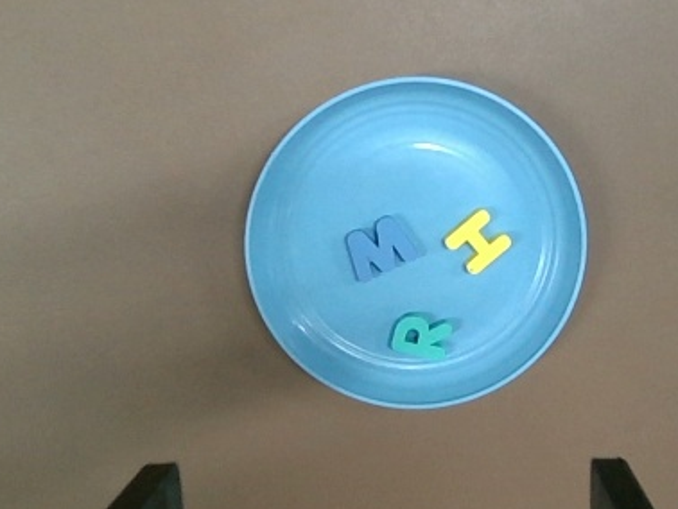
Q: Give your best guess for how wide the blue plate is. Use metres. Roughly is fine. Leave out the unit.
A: 0.20
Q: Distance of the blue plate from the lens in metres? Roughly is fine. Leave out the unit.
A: 0.42
